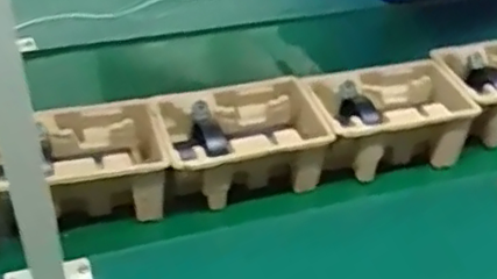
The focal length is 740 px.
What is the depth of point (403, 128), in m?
1.06
